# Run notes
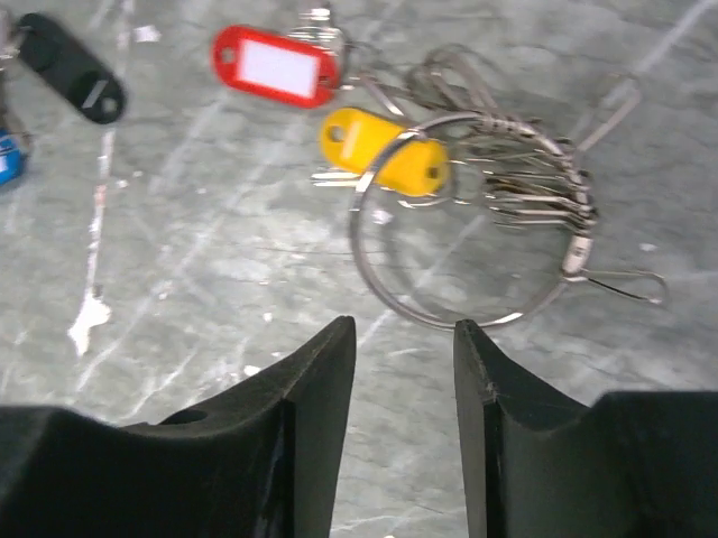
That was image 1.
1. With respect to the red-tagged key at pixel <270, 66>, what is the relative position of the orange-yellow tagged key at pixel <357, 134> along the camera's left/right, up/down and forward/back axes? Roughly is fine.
right 0.03 meters / down 0.02 meters / forward 0.00 meters
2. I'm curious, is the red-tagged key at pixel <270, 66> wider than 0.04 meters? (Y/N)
N
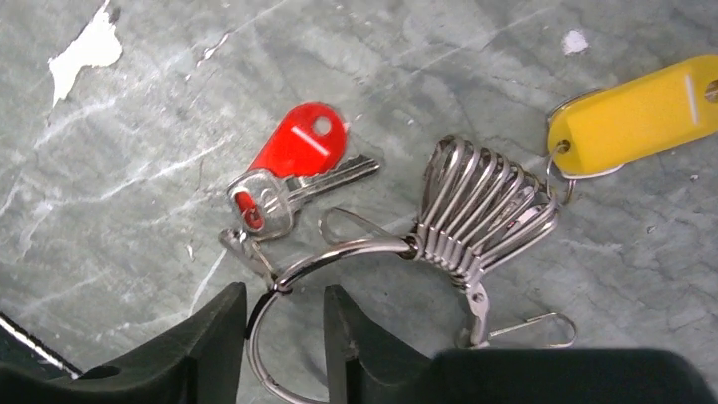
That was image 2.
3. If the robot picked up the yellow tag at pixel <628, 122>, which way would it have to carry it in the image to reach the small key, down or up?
down
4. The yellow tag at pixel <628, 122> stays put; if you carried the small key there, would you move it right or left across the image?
right
